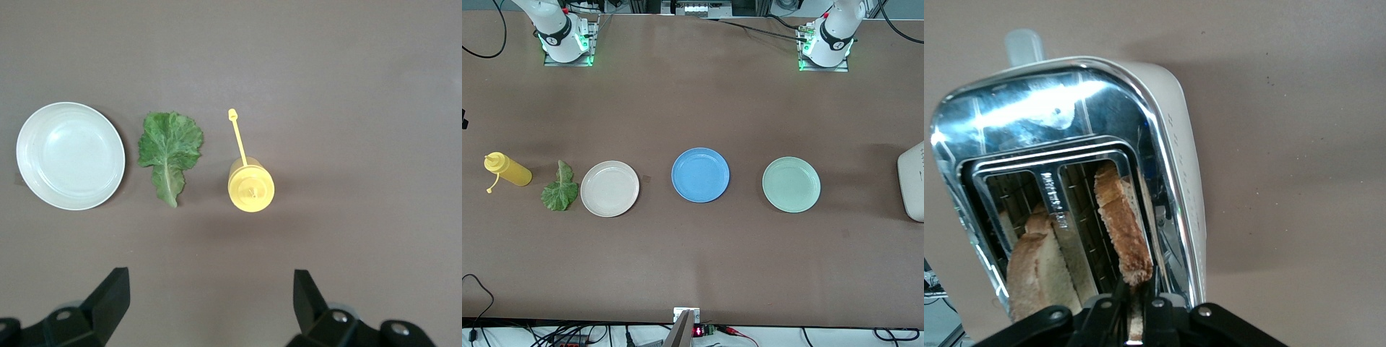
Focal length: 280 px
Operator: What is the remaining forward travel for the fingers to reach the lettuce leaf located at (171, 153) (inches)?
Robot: about 14.0 inches
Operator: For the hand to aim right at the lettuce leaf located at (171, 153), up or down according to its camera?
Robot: up
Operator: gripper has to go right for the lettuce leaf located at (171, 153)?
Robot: no
